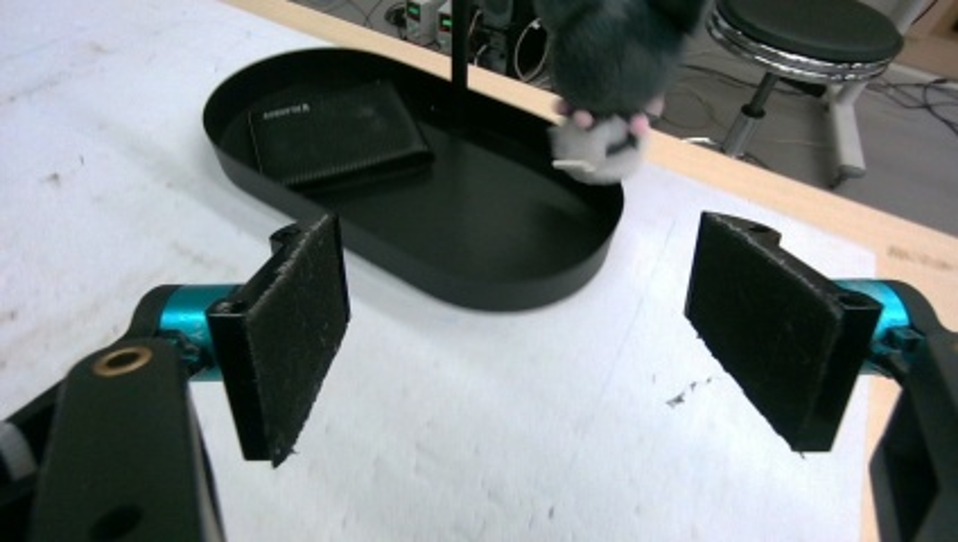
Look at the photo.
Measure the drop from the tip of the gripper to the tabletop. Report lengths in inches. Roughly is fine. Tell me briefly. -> I'd estimate 5in.
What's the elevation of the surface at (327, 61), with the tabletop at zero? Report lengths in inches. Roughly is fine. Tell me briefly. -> It's 1in up.
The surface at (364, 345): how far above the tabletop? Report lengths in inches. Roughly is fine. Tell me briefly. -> Its height is 0in.
